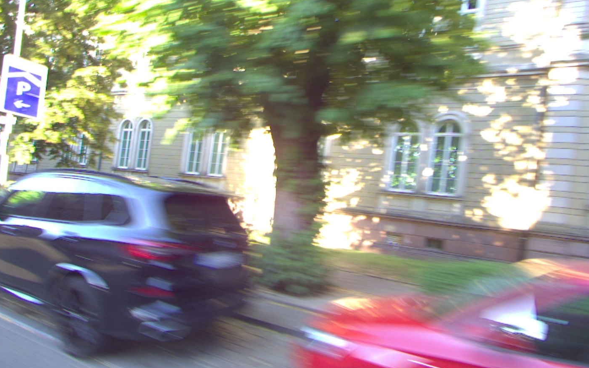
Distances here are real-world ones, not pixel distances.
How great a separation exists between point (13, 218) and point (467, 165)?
55.9ft

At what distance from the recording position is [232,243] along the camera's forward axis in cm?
435

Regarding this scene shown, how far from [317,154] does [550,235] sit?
12.1 m

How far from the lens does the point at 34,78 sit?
11.7m

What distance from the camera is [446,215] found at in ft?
59.3

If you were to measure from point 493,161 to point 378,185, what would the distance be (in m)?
4.80

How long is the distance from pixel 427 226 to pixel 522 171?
163 inches

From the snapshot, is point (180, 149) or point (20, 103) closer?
point (20, 103)

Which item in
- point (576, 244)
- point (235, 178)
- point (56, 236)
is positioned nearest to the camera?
point (56, 236)

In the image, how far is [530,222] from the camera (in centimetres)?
1667

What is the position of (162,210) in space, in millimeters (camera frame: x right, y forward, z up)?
(-1249, 3874, -238)

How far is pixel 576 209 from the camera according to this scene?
1562 cm

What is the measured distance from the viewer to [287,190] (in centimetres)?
743

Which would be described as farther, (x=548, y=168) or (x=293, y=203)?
(x=548, y=168)

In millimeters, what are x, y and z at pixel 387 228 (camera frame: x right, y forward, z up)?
(4180, 19044, -1941)

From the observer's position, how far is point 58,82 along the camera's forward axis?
541 inches

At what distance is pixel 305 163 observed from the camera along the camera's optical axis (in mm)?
7529

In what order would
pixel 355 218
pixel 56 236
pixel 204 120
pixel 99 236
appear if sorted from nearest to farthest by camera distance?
pixel 99 236
pixel 56 236
pixel 204 120
pixel 355 218

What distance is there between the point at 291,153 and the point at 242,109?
1199 mm

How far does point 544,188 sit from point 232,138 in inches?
502

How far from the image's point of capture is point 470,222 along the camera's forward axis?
693 inches

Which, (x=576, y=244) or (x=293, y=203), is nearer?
(x=293, y=203)

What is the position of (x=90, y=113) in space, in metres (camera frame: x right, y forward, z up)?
(-7.91, 16.01, 2.64)
